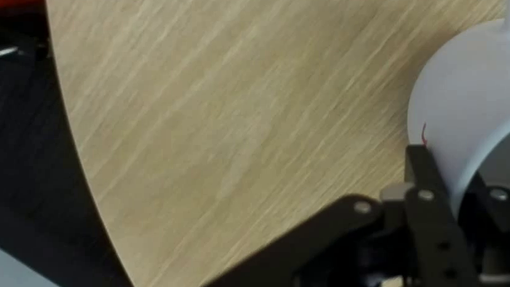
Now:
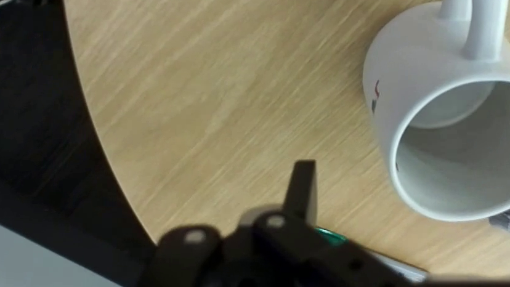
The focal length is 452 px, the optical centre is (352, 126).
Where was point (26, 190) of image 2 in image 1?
[94, 256]
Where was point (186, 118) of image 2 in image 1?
[192, 181]
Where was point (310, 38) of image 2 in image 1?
[334, 77]
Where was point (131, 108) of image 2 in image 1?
[129, 169]
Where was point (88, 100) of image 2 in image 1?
[82, 160]
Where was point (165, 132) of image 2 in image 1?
[168, 198]
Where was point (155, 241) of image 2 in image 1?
out of view
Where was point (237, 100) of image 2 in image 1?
[250, 158]
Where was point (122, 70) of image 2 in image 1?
[118, 124]
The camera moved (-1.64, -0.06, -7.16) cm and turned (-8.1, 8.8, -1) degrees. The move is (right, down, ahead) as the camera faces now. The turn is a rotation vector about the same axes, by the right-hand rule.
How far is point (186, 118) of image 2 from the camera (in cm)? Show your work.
In image 1: (192, 181)
Lens distortion: small
Without the rotation = (192, 181) rotated by (8.1, -8.8, 1) degrees = (110, 115)
Disparity in x = 110 - 186 = -76 px
Pixels from centre = 110 - 352 = -242 px
Depth = (focal length * move right - pixels from centre * move ahead) / disparity = (452 * (-1.64) - (-242) * (-7.16)) / (-76) = (-741.28 - 1732.72) / (-76) = -2474 / (-76) = 32.6 cm
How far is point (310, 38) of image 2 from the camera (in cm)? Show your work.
In image 1: (334, 77)
Lens distortion: small
Without the rotation = (334, 77) rotated by (8.1, -8.8, 1) degrees = (263, 8)
Disparity in x = 263 - 310 = -47 px
Pixels from centre = 263 - 352 = -89 px
Depth = (focal length * move right - pixels from centre * move ahead) / disparity = (452 * (-1.64) - (-89) * (-7.16)) / (-47) = (-741.28 - 637.24) / (-47) = -1378.52 / (-47) = 29.3 cm
